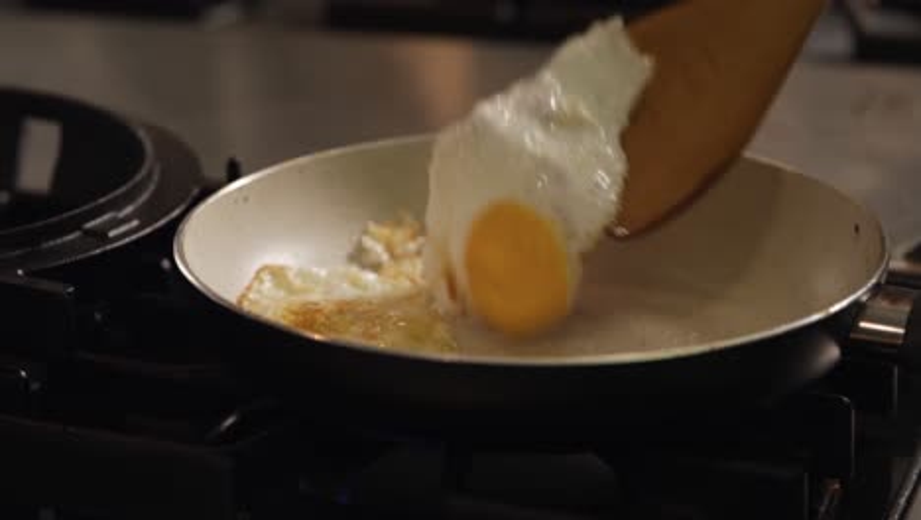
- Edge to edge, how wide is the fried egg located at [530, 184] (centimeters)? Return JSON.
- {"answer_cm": 7}
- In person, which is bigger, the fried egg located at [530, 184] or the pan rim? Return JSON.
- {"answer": "pan rim"}
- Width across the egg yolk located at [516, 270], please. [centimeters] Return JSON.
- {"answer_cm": 4}
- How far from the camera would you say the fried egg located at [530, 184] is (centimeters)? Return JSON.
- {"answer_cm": 78}
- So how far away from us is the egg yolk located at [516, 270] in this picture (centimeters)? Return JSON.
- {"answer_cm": 78}
